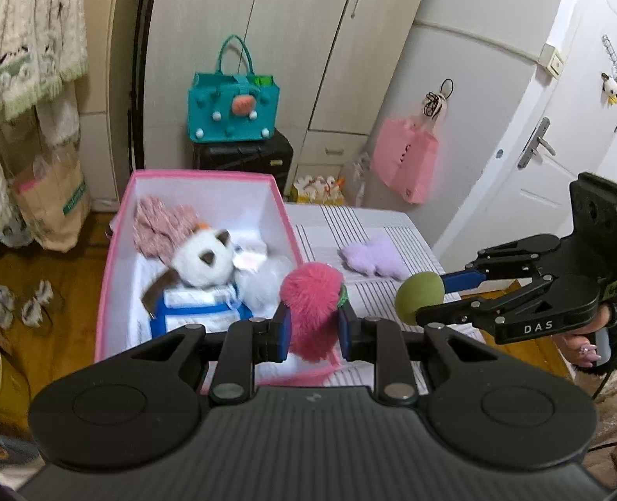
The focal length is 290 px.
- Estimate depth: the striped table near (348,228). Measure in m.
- 0.554 m
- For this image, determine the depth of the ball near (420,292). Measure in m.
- 0.217 m
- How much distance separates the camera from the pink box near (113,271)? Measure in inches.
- 9.7 in
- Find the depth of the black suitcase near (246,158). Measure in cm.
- 94.4 cm
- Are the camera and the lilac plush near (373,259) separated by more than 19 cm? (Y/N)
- Y
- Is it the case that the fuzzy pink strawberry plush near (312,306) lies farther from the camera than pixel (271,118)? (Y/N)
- N
